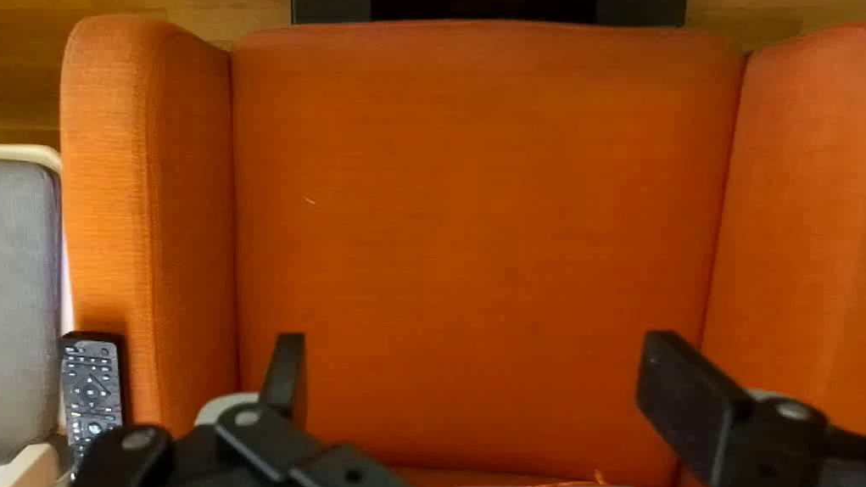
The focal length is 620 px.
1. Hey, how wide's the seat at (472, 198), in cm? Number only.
54.9
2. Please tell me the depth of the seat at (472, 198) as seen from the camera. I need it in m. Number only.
0.715
